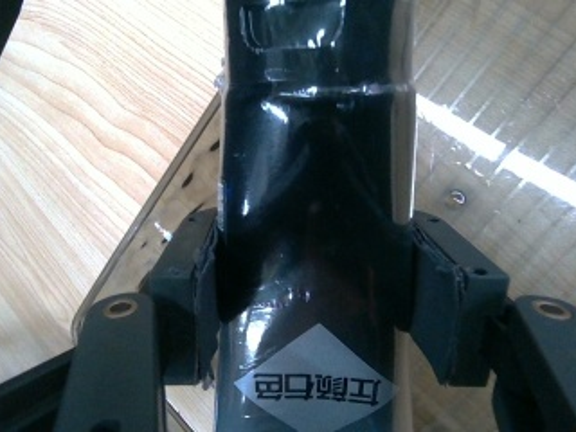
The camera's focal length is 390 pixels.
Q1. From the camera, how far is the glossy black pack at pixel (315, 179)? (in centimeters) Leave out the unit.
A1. 7.7

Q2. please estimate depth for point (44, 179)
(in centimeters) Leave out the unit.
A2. 26.3

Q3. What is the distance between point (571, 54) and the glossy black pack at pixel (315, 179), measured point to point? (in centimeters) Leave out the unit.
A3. 13.8

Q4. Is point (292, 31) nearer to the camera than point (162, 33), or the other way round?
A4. point (292, 31)

